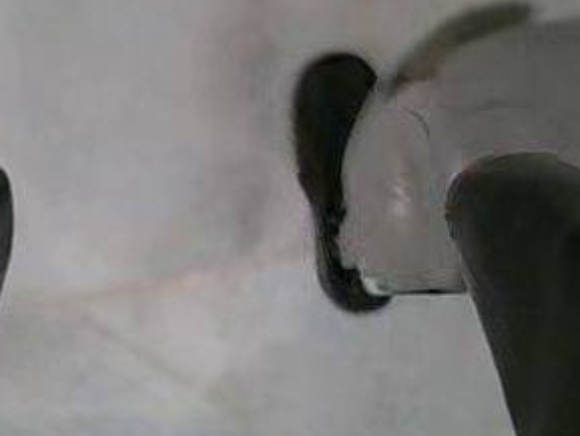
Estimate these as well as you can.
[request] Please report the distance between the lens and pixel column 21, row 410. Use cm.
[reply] 65.0 cm
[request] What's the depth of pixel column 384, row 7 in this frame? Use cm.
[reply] 59.8 cm
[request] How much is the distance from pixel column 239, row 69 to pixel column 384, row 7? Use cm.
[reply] 11.3 cm
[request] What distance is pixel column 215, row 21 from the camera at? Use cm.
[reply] 58.8 cm
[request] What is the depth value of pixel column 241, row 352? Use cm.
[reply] 65.3 cm
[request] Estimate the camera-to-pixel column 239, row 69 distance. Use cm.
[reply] 59.9 cm
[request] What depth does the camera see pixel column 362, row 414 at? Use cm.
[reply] 67.4 cm
